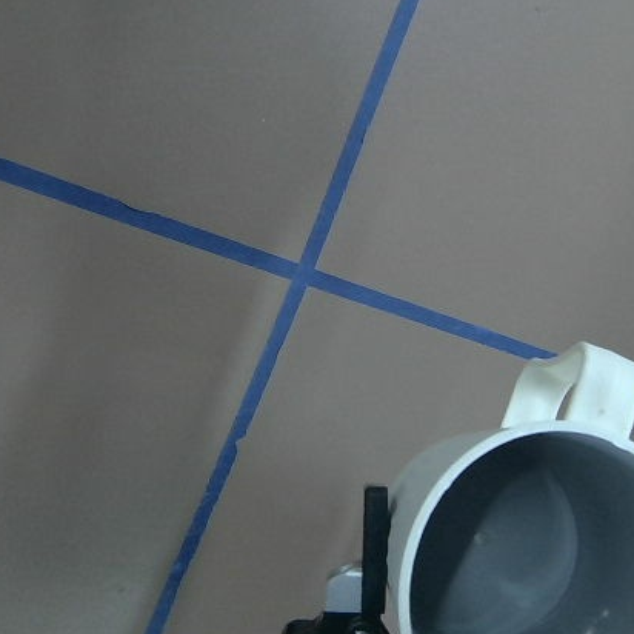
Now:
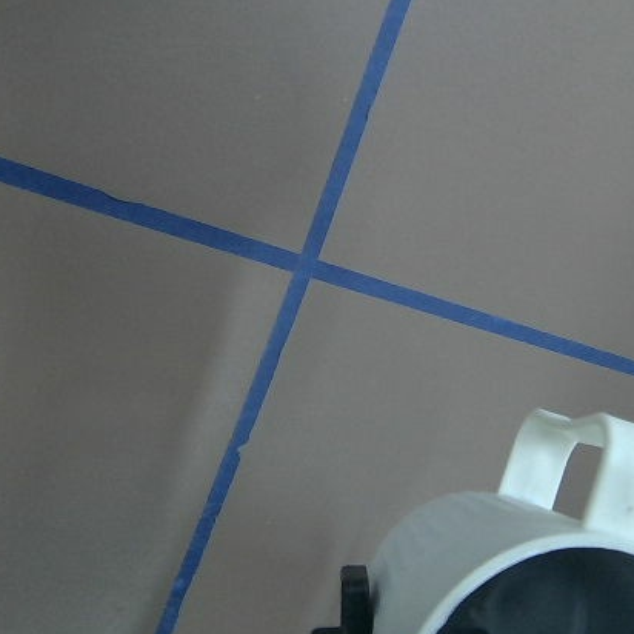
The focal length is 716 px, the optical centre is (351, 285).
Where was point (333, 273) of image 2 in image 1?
[328, 282]
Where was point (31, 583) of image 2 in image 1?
[42, 561]
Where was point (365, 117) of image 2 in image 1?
[361, 140]
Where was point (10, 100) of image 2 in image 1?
[42, 118]
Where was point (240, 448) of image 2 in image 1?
[238, 441]
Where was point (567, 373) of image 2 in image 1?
hidden
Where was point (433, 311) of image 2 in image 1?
[420, 320]
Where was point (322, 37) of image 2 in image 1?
[323, 68]
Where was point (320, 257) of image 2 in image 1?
[317, 267]
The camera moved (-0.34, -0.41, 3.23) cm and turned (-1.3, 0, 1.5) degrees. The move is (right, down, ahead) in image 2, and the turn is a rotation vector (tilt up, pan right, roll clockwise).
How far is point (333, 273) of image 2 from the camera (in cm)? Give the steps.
Match in image 1: (328, 282)
Lens distortion: small
Without the rotation = (328, 282) rotated by (1.3, 0, -1.5) degrees = (328, 266)
Parallax in y = 266 - 273 = -7 px, too small to triangulate
Estimated depth ≈ 36.7 cm
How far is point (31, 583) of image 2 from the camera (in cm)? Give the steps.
Match in image 1: (42, 561)
Lens distortion: small
Without the rotation = (42, 561) rotated by (1.3, 0, -1.5) degrees = (52, 550)
Parallax in y = 550 - 583 = -33 px
Pixels from centre = 550 - 285 = 265 px
Depth = (focal length * move down - pixels from centre * move ahead) / parallax = (716 * (-0.41) - 265 * 3.23) / (-33) = (-293.56 - 855.95) / (-33) = -1149.51 / (-33) = 34.8 cm
